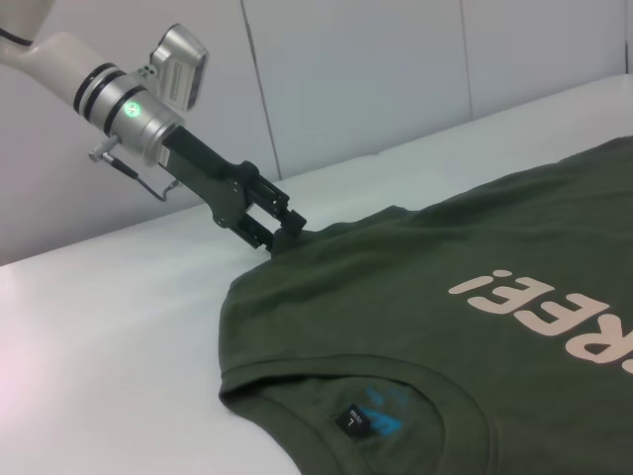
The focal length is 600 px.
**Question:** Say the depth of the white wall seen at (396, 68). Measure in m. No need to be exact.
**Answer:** 0.98 m

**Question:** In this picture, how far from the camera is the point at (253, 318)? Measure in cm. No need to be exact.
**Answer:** 45 cm

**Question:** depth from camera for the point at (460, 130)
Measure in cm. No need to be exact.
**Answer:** 100 cm

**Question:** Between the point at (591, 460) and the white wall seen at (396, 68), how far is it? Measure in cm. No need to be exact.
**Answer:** 82 cm

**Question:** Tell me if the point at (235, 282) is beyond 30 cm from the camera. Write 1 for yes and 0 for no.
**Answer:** 1

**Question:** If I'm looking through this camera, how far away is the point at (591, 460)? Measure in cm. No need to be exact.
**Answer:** 25 cm

